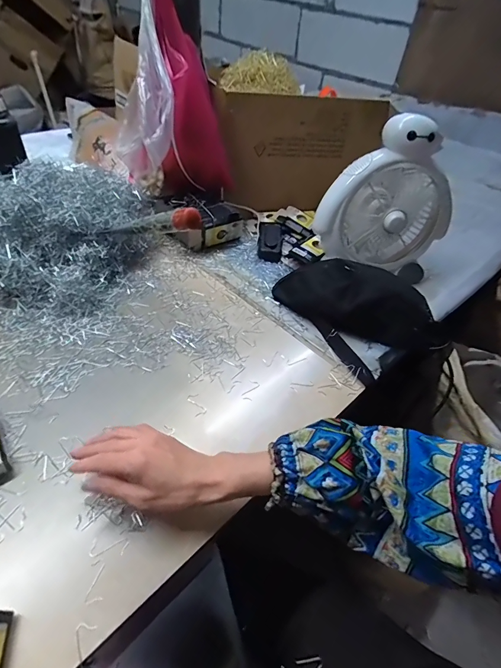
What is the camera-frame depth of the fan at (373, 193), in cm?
66.3
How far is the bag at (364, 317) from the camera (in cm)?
59.2
